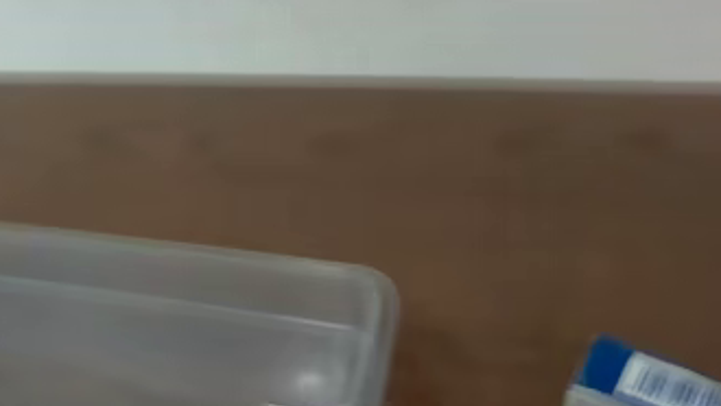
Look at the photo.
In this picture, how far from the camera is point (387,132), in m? The depth is 0.547m.
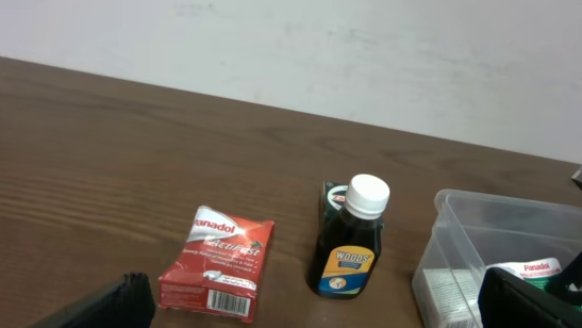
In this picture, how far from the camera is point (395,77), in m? The depth is 0.563m.
